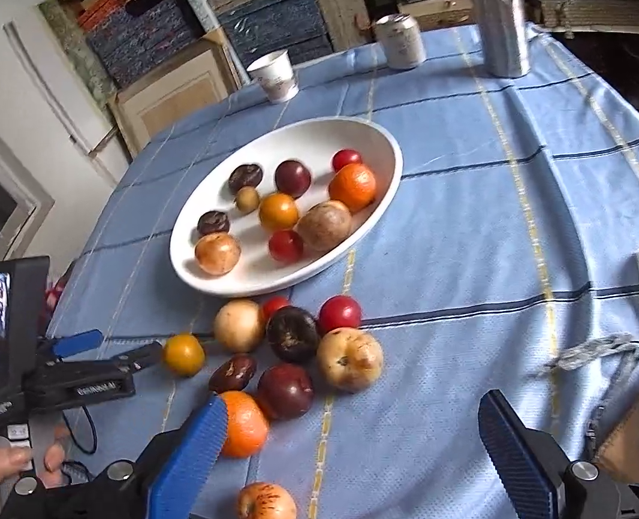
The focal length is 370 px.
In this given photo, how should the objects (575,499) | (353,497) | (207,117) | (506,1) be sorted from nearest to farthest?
(575,499), (353,497), (506,1), (207,117)

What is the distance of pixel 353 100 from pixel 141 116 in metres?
1.34

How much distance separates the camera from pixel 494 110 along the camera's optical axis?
15.25 inches

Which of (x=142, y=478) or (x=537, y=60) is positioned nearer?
(x=142, y=478)

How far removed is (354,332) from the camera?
236 mm

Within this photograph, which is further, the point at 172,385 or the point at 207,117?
the point at 207,117

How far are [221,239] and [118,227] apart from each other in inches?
13.31

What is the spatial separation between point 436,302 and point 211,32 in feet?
4.74

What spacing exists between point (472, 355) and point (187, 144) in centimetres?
65.2

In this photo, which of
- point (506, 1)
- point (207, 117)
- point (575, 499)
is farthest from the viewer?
point (207, 117)

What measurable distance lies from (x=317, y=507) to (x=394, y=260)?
0.20m

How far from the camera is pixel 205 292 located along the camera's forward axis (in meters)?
0.31

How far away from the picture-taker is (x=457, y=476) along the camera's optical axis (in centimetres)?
17.3

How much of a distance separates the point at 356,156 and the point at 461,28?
433mm

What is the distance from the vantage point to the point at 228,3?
46.89 inches

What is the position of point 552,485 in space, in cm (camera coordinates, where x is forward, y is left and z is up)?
(5.7, -5.0, -4.9)

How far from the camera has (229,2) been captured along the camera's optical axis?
1.18 m

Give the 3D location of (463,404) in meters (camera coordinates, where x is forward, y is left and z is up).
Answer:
(0.205, -0.089, -0.090)

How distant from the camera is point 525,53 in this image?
1.306ft

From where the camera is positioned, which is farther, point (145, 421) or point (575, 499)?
point (145, 421)

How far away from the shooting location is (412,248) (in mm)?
301

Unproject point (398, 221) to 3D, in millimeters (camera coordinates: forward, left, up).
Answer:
(326, -71, 35)

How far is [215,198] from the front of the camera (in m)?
0.44
